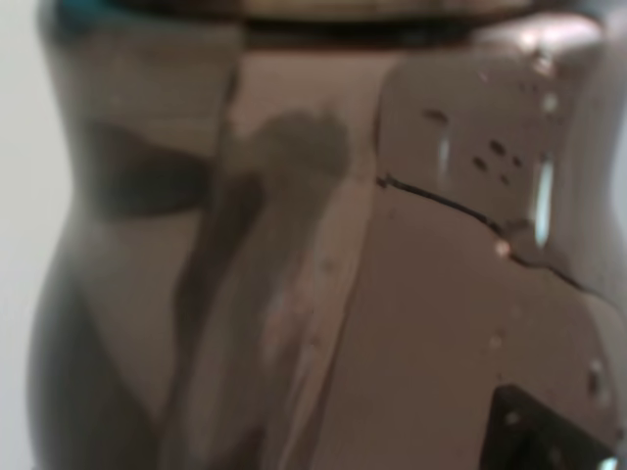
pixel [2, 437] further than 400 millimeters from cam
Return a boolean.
False
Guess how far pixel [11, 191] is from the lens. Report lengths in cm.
21.8 centimeters
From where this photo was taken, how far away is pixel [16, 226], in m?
0.220 meters
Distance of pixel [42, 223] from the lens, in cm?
22.9 centimeters
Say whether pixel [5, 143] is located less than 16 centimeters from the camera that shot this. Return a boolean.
False
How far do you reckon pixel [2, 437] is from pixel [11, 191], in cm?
9.0 centimeters
